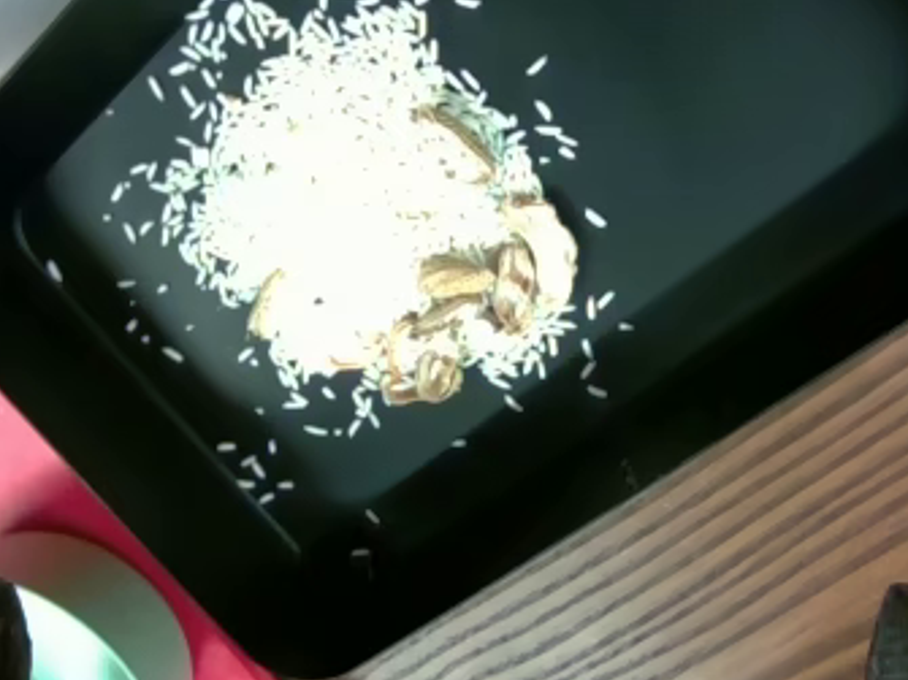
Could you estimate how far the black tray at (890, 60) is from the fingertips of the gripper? about 195mm
